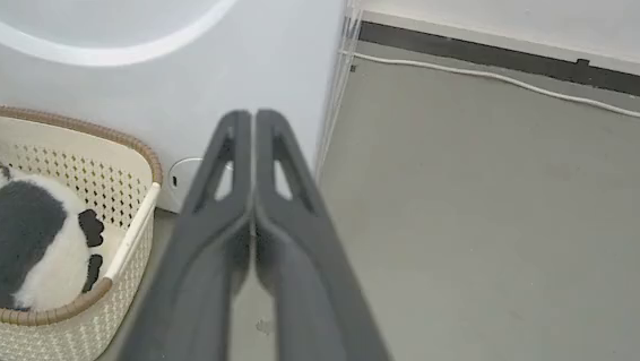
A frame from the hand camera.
the spot at [400, 148]/the spot at [570, 316] closer to camera ... The spot at [570, 316]
estimated depth of the spot at [448, 5] ... 98.1cm
depth difference (the spot at [639, 205] farther than the spot at [186, 69]) ... 33.7cm
farther from lens, the spot at [580, 214] or the spot at [308, 41] ... The spot at [580, 214]
Euclidean the spot at [400, 148]–the spot at [639, 205] ... 33.7cm
